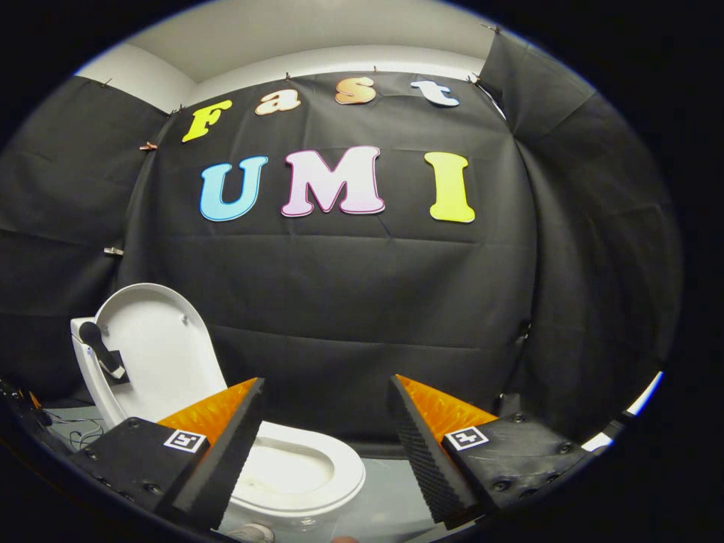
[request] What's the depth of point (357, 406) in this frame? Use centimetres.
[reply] 72.8 cm
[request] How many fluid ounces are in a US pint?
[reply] There are 16 US fluid ounces in a US pint.
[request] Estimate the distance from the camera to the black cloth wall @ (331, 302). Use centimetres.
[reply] 78.0 cm
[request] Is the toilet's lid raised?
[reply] Yes, it's up.
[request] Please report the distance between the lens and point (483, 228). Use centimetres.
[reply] 78.7 cm
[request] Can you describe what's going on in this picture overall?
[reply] A wide-angle camera looks past the two dark jaws of a gripper, which have orange parts and small black-and-white markers. Beyond them is a white toilet with its lid raised, in front of a black fabric backdrop. Colourful letters are fixed to the fabric.
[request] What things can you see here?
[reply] I can see a white toilet, black fabric hangings, colourful letters, clips, some cables and a two-jawed gripper.
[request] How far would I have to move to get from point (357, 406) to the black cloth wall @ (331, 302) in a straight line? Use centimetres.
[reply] 43.0 cm
